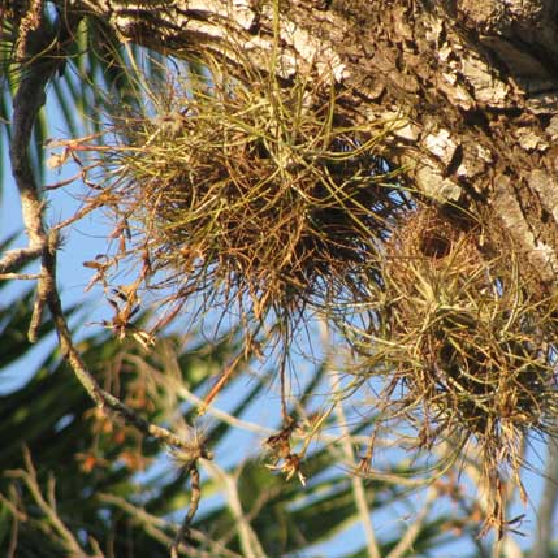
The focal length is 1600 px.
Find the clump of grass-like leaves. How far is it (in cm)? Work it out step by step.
Location: (461, 345)
Endpoints: (406, 220), (502, 524)
Apparent span = √((502 - 406)² + (524 - 220)²) = 319 px
Actual span ≈ 21.8 cm
Depth = focal length × actual span / apparent span = 1600 × 21.8 / 319 = 109.3 cm
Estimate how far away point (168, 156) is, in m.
1.108
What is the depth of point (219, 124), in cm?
109.0
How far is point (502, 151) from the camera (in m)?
0.994
